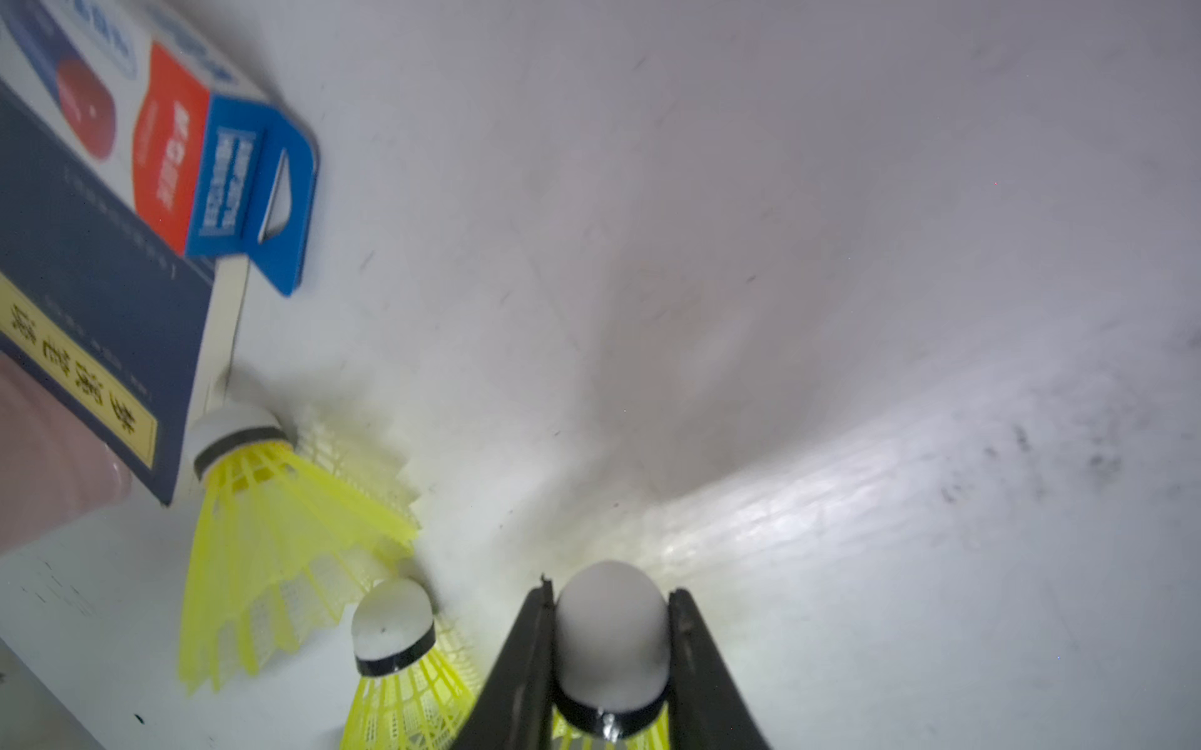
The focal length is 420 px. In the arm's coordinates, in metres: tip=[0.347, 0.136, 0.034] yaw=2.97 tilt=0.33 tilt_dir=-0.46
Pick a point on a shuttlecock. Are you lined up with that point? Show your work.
Shuttlecock: pixel (611, 649)
Spot straight below the gripper: (638, 521)
Offset right in the picture ~ 0.006 m, ignoring height (the point only appears left of the landing spot because of the viewpoint)
Offset up in the picture ~ 0.011 m, ignoring height (the point only appears below the landing spot because of the viewpoint)
Picture right, in the arm's axes = (cos(yaw), sin(yaw)) = (cos(2.97), sin(2.97)) = (-0.985, 0.171)
Picture up, in the arm's axes = (-sin(yaw), cos(yaw)) = (-0.171, -0.985)
Move = offset right * picture right + offset up * picture up = 0.006 * (-0.985, 0.171) + 0.011 * (-0.171, -0.985) = (-0.008, -0.010) m
New position = tip + move = (0.347, 0.136) + (-0.008, -0.010) = (0.339, 0.126) m
Distance to move = sqrt((-0.008)**2 + (-0.010)**2) = 0.013 m
Lined up (within 0.02 m)? 0.013 < 0.02, so yes
